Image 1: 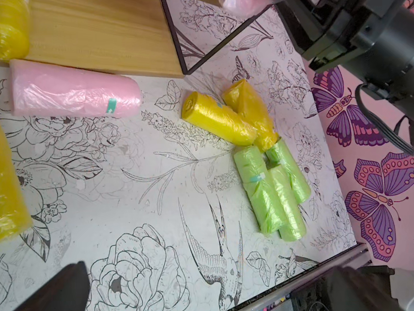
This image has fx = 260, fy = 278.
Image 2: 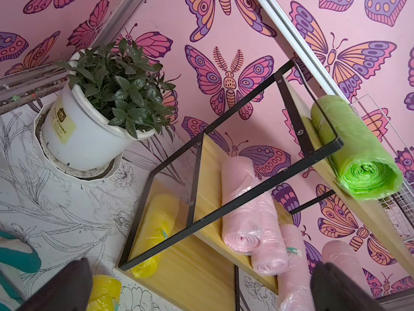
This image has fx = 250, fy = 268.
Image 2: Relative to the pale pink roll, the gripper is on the left.
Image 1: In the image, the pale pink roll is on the left.
